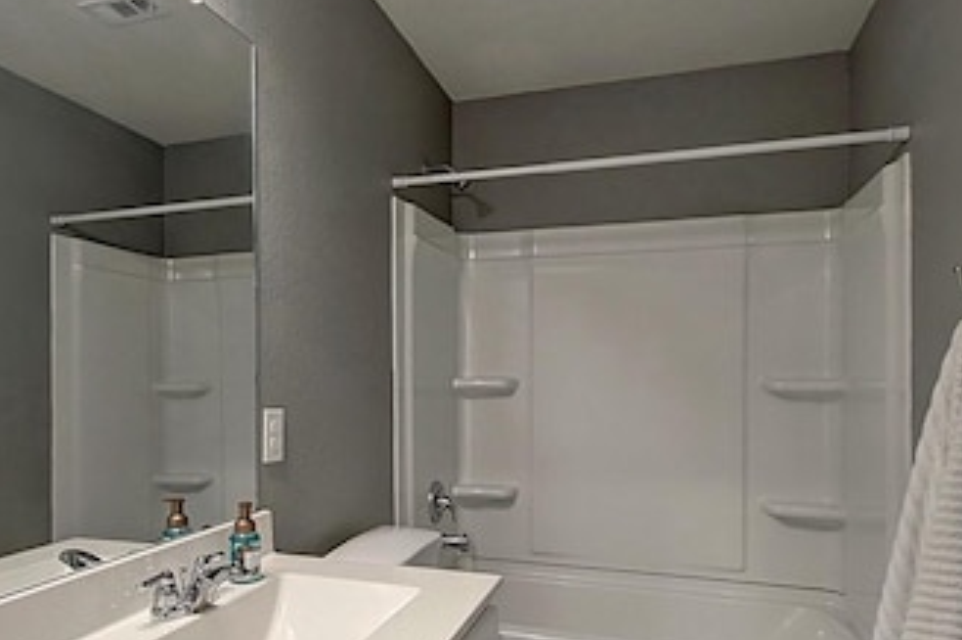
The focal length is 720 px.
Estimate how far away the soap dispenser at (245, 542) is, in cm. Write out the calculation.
Edge pixels: (245, 501), (245, 583)
Real size ~ 15.8 cm
Size in pixels = 583 - 501 = 82 px
Depth = focal length * real size / size in pixels = 720 * 15.8 / 82 = 138.7 cm
